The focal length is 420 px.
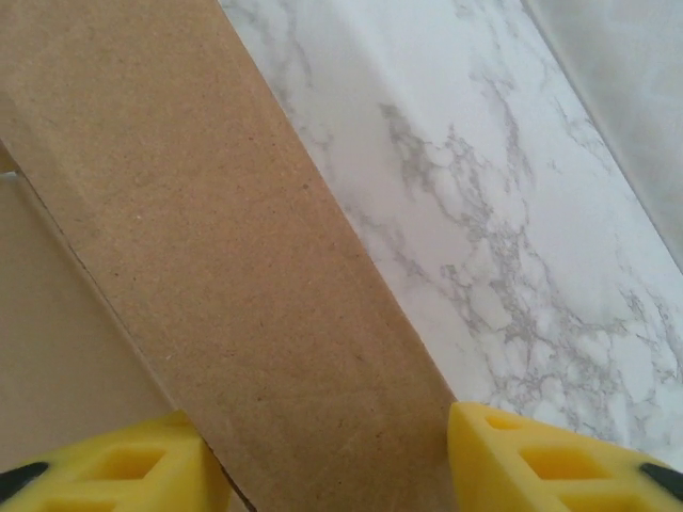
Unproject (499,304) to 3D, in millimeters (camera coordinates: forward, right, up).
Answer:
(299, 113, -32)

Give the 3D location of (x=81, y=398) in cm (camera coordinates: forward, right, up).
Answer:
(20.4, -12.7, -6.8)

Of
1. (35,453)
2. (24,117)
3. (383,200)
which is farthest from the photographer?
(383,200)

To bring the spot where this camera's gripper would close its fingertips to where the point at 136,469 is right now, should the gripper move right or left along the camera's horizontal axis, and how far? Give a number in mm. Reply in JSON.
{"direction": "left", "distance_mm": 36}

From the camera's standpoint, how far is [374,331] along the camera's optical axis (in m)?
0.087

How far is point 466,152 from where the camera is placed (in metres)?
0.304

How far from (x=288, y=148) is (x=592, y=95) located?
14.78 inches

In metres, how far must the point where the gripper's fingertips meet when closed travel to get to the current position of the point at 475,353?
0.216

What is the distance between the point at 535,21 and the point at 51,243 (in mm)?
387

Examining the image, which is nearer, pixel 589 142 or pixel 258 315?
pixel 258 315

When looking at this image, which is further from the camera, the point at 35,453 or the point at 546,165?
the point at 546,165

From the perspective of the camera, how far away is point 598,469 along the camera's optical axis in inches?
2.50

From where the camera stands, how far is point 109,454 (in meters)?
0.069

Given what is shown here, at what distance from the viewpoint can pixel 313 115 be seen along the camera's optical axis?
265 mm

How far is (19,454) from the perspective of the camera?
19.4 cm

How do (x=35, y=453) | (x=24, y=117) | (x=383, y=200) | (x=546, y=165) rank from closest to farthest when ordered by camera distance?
(x=24, y=117)
(x=35, y=453)
(x=383, y=200)
(x=546, y=165)

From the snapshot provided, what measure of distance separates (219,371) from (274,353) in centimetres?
1.1

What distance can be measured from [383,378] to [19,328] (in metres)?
0.198

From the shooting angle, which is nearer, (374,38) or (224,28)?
(224,28)

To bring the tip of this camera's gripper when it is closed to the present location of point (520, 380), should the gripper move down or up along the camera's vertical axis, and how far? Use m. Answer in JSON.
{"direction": "down", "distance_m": 0.050}

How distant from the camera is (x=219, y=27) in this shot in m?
0.083

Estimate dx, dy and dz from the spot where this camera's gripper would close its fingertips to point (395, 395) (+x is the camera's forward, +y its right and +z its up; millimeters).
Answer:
(-5, 11, 8)

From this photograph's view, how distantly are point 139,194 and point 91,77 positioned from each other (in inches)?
0.91

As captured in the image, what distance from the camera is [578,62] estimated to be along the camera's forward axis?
35.5 cm

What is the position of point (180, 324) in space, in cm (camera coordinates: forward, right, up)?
(7.6, -2.9, -1.2)

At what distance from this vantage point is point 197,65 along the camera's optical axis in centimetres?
8.1

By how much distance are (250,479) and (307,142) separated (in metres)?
0.217
